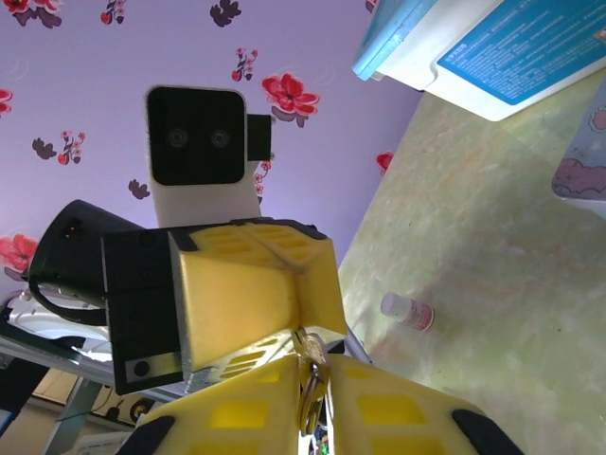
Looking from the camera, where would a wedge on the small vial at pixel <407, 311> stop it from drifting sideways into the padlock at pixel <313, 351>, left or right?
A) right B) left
B
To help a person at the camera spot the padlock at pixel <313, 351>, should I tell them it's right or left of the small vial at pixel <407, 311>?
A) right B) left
B
